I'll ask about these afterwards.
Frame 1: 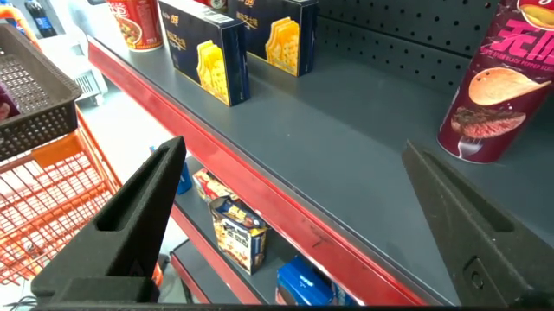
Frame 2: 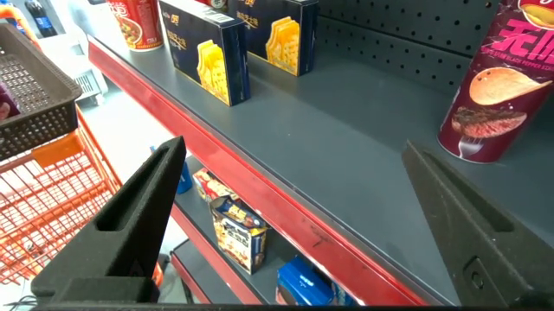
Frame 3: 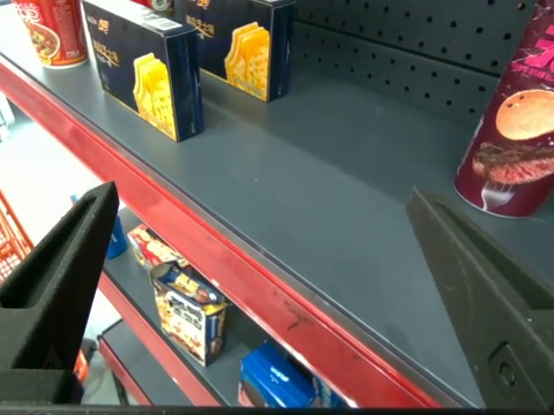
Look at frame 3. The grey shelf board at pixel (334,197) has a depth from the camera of 13.5 in.
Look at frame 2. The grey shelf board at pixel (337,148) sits 13.3 in from the camera.
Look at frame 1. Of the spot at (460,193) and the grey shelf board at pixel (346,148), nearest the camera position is the spot at (460,193).
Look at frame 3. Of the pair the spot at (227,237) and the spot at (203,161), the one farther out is the spot at (203,161).
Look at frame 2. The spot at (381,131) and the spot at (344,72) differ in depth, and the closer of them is the spot at (381,131).
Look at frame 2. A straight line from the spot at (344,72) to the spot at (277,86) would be 4.7 in long.
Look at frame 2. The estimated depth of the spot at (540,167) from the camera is 12.2 in.
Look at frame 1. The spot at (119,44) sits 21.8 in from the camera.
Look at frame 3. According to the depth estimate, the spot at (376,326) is 10.3 in from the camera.
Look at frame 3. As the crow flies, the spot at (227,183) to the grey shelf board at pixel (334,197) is 3.8 in.
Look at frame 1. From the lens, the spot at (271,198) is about 12.1 in away.
